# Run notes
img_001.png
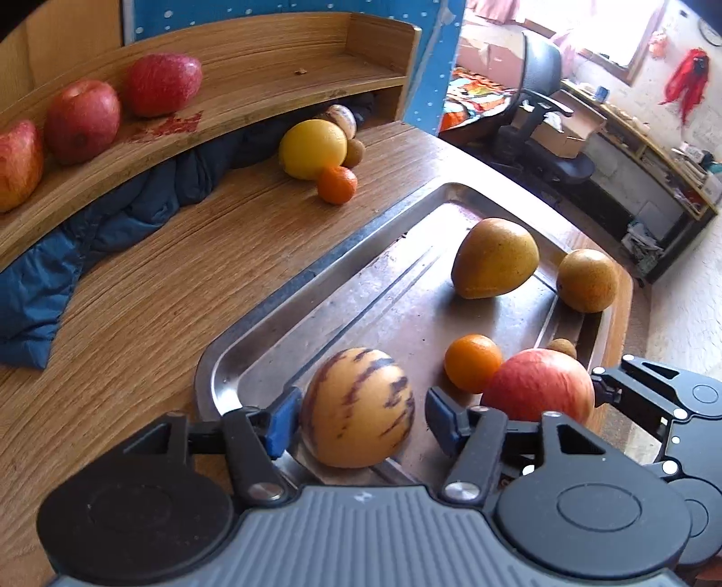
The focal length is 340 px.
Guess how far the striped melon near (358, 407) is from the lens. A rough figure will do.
About 12 centimetres.
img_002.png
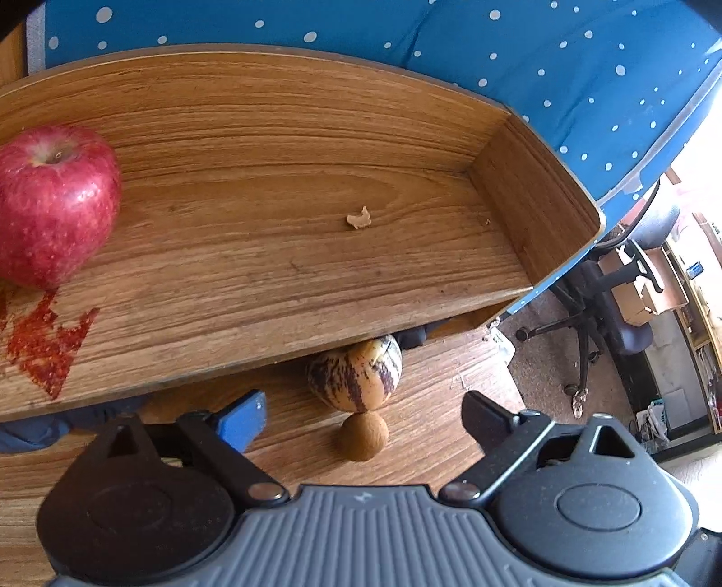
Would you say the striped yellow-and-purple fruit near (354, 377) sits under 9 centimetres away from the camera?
No.
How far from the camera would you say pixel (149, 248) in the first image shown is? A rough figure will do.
About 22 centimetres.
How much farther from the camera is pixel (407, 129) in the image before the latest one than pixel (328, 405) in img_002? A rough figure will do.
21 centimetres.
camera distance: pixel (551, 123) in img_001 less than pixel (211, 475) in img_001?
No.
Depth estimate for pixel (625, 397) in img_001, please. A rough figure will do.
About 14 centimetres.
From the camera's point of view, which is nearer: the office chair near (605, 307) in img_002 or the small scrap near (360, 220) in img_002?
The small scrap.
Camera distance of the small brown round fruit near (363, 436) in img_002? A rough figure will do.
About 17 centimetres.
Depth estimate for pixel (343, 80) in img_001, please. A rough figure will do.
About 29 centimetres.
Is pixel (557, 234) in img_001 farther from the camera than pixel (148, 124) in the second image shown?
Yes.
